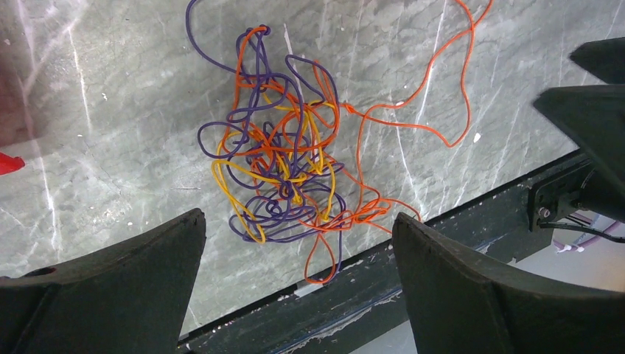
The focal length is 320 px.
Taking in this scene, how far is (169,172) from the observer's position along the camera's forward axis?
0.227m

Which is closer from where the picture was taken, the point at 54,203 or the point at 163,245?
the point at 163,245

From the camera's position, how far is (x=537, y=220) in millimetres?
401

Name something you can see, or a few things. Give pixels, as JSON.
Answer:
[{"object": "cables", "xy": [280, 162]}]

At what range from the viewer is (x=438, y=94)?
28.8cm

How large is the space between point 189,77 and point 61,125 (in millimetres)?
82

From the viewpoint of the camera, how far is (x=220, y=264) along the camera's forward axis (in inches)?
10.52

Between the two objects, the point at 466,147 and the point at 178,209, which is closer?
the point at 178,209

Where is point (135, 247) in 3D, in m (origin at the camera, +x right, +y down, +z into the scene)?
(-0.053, 0.021, 0.096)

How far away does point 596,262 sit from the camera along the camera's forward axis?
518mm

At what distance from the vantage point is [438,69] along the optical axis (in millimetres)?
278

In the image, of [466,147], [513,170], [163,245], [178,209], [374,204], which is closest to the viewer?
[163,245]

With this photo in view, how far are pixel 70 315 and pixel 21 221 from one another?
19.4 cm

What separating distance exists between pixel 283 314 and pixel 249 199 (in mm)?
130

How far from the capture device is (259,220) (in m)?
0.261

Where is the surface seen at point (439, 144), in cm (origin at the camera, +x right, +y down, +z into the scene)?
(12.5, -3.3, 30.9)

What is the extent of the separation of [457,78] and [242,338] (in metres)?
0.315

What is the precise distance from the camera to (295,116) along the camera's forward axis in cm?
24.5
